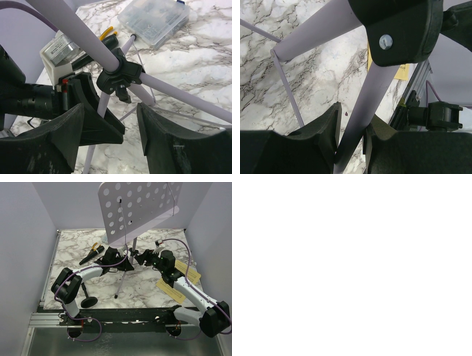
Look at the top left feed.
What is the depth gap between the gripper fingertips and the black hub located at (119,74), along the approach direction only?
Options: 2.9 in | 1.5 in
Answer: 1.5 in
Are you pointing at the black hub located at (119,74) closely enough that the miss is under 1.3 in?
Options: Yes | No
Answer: Yes
